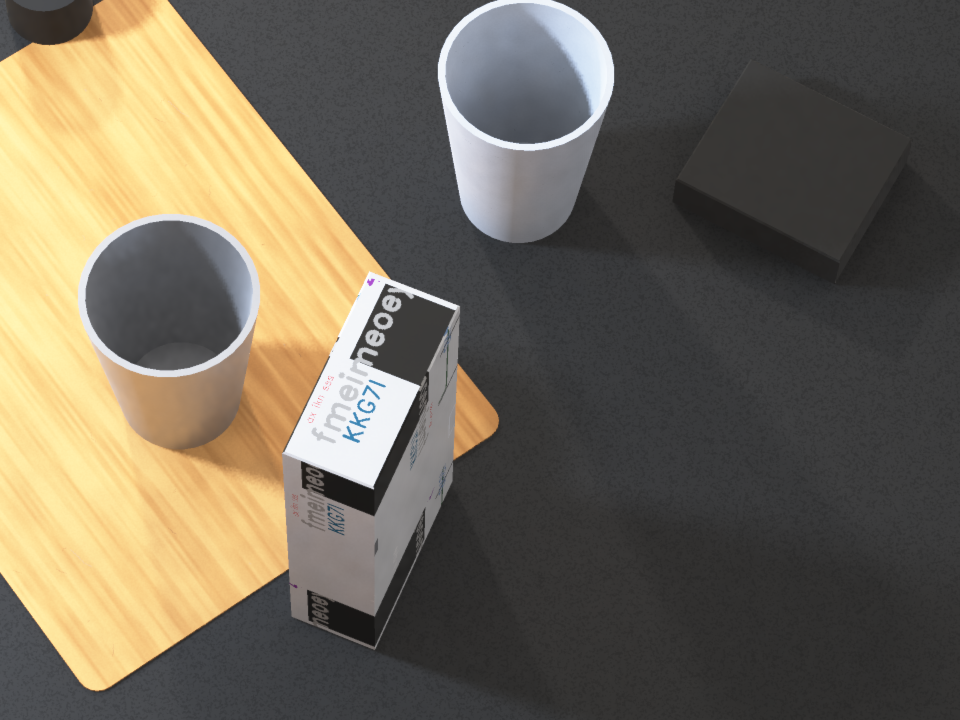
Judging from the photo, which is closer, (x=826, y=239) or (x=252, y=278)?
(x=252, y=278)

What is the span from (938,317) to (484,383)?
20.0 centimetres

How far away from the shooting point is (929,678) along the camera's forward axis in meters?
1.552

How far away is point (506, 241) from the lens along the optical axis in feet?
5.361

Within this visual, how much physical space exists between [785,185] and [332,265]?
0.200 m

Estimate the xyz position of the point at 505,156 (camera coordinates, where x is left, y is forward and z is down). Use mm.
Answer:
(-11, 1543, -84)

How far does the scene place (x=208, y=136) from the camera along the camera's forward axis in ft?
5.420

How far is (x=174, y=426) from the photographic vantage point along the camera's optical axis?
5.108 feet

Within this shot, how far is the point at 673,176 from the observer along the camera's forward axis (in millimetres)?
1650

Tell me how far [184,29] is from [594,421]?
0.864ft

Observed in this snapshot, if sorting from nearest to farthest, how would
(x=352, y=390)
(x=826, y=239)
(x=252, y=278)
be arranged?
(x=352, y=390), (x=252, y=278), (x=826, y=239)

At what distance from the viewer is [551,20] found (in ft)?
5.156

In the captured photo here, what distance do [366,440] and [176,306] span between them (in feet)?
0.663

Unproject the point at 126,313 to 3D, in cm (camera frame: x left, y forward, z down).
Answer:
(14.8, 156.6, -2.0)

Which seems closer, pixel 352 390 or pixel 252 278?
pixel 352 390

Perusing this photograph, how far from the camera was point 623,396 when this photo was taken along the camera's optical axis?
1.604 metres

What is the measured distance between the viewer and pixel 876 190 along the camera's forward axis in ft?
5.330
